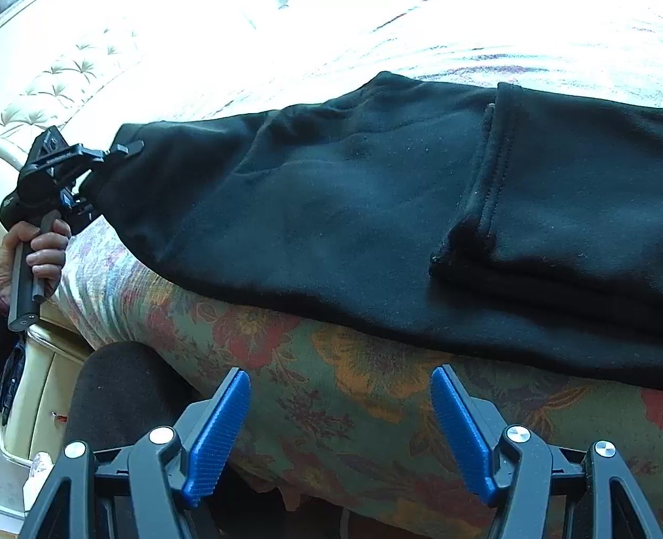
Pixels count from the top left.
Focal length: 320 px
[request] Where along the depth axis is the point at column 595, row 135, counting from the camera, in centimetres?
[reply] 13
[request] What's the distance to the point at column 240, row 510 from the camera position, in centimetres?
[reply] 33
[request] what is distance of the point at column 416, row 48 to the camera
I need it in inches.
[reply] 14
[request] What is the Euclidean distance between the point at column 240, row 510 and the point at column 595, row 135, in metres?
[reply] 0.52
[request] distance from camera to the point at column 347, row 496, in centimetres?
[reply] 22
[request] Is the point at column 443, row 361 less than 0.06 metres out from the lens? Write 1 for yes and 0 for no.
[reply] 0
